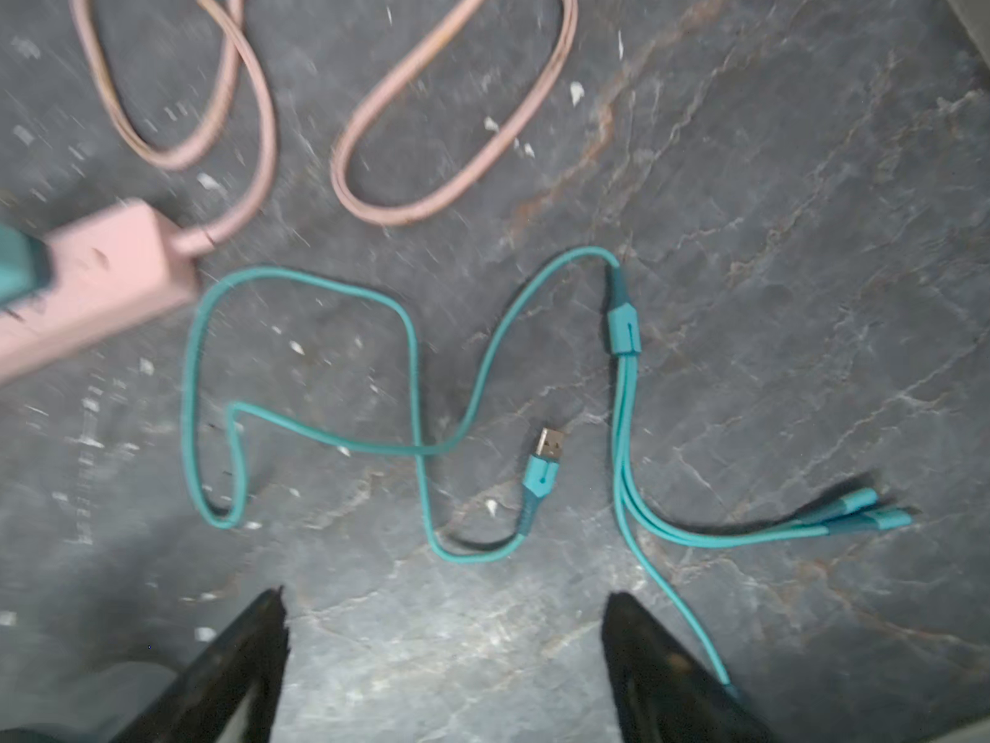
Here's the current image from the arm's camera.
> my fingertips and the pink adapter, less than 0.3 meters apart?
Yep
